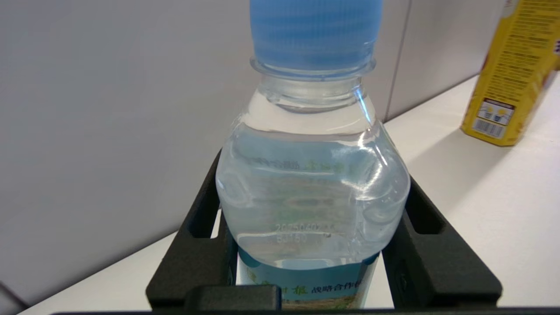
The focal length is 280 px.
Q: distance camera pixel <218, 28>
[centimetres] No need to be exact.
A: 19 centimetres
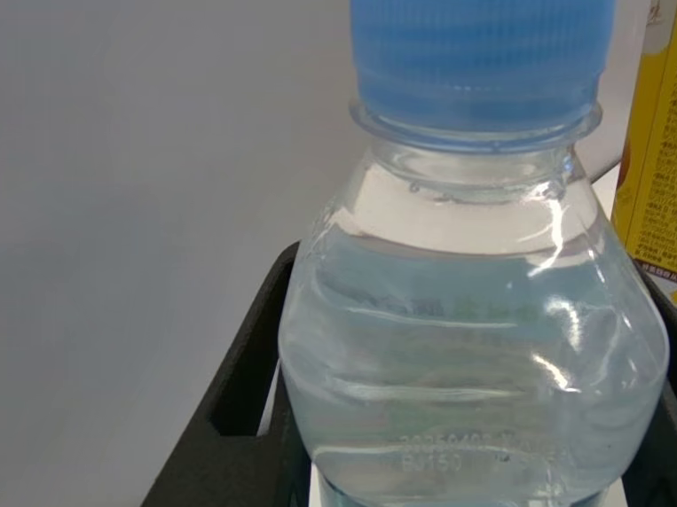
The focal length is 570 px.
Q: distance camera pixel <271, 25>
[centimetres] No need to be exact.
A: 18 centimetres
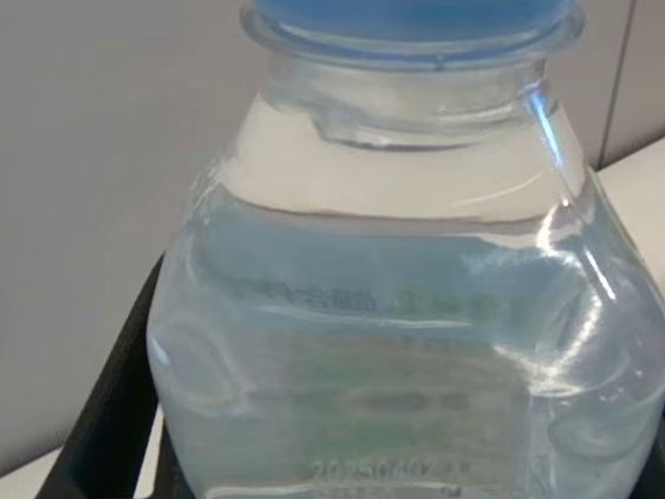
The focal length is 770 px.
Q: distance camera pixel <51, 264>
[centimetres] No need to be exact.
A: 22 centimetres
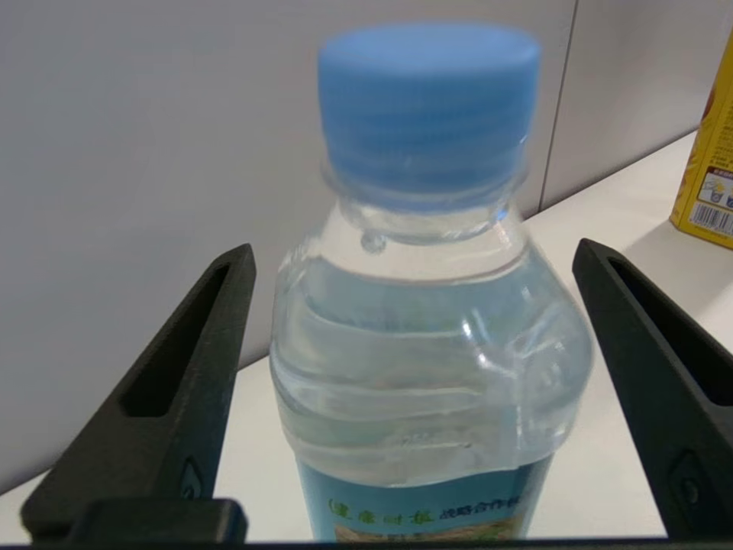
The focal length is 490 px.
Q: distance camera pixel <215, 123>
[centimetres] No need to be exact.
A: 20 centimetres
